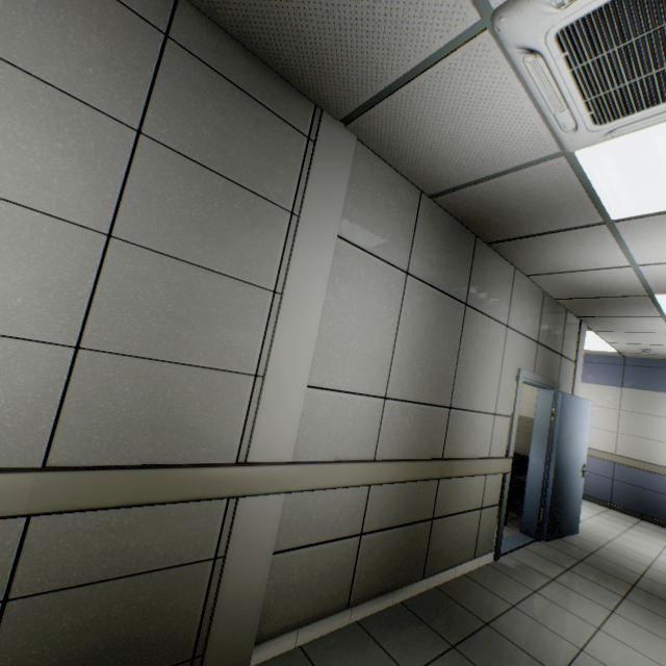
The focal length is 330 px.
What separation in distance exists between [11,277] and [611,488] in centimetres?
997

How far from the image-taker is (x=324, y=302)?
7.07ft

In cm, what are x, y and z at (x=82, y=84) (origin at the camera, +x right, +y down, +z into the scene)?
(-101, -100, 135)

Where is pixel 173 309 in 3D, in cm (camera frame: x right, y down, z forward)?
(-76, -11, 159)

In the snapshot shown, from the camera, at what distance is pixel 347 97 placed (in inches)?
76.0

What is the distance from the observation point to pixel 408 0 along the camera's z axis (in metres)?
1.38

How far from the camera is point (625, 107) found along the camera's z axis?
1602mm

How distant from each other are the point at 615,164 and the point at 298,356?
226cm

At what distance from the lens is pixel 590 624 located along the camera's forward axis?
2.91 meters

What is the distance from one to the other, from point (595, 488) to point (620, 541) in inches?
100

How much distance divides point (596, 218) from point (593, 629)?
11.3 feet

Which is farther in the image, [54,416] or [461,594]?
[461,594]

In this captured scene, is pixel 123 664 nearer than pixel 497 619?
Yes

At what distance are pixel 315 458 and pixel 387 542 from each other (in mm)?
1109

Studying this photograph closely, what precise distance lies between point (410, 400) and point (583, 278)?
2.68m

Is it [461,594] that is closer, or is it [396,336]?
[396,336]

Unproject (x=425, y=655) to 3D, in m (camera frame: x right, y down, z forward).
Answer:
(0.61, 2.15, 2.22)

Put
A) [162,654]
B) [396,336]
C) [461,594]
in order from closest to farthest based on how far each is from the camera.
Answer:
[162,654]
[396,336]
[461,594]

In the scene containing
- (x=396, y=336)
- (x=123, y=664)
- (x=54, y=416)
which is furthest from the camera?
(x=396, y=336)

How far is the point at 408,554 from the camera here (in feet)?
9.19

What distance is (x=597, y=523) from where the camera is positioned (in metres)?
5.86

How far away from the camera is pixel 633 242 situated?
112 inches

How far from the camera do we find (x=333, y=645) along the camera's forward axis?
2150 mm
